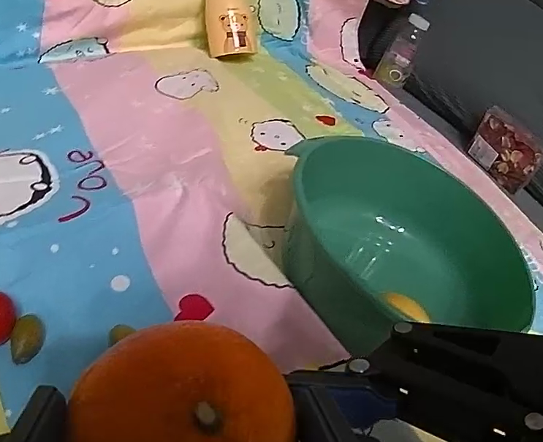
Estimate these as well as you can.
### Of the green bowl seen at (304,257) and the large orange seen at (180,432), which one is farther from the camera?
The green bowl

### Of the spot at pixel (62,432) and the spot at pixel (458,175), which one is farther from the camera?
The spot at pixel (458,175)

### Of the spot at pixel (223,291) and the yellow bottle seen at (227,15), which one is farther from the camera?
The yellow bottle seen at (227,15)

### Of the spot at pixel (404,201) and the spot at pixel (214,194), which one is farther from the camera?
The spot at pixel (404,201)

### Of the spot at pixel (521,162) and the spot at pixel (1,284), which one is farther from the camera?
The spot at pixel (521,162)

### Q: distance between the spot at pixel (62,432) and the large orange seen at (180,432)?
Approximately 1.2 in

